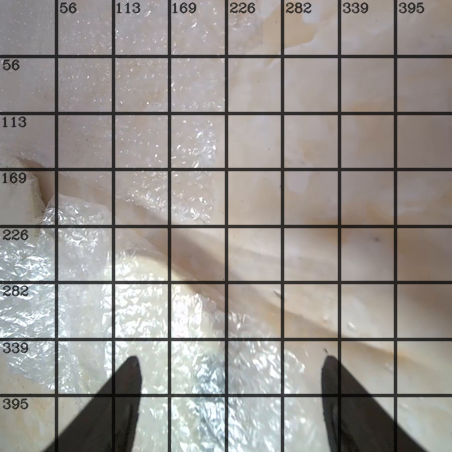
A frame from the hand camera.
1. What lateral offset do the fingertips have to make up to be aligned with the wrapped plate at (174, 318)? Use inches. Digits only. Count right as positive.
-1.2
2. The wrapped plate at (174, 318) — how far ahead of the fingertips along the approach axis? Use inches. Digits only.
2.1
